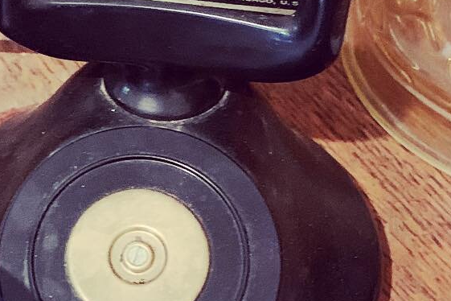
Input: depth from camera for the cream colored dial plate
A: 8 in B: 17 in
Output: B
